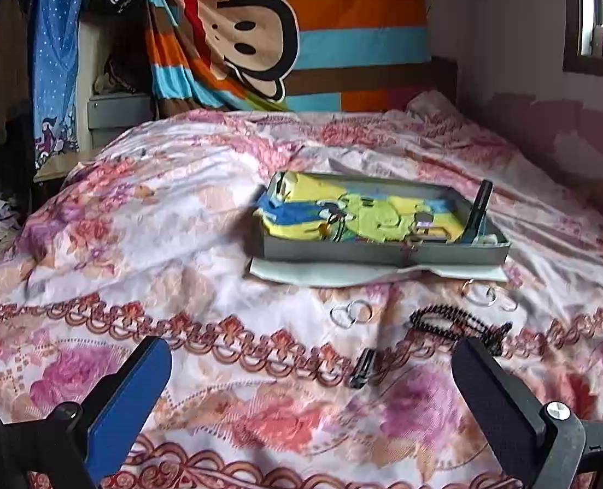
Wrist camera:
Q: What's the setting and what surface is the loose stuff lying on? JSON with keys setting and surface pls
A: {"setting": "bedroom", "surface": "bed with a pink and white floral cover"}
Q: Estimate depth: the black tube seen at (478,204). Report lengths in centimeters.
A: Around 42.4 cm.
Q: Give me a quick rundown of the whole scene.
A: The gripper's two blue-padded fingers are in front of a bed with a pink and white floral cover. An open shallow box of small items sits on the bed, with silvery rings, a dark beaded strand and a small dark clip-like item lying in front of it. A colorful cartoon-face blanket hangs at the back.
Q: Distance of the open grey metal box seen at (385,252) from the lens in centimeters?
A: Around 41.2 cm.
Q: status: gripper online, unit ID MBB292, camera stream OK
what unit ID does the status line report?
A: MBB292
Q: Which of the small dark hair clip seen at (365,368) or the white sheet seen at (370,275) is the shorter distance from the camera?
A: The small dark hair clip.
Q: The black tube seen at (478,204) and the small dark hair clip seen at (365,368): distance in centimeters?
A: Around 28.2 cm.
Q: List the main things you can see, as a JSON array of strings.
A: ["open shallow grey box with small items", "black tube-like item", "silvery rings or hoops", "dark beaded strand", "small dark clip-like item", "floral bedspread", "striped blanket with cartoon face", "blue-padded gripper fingers"]
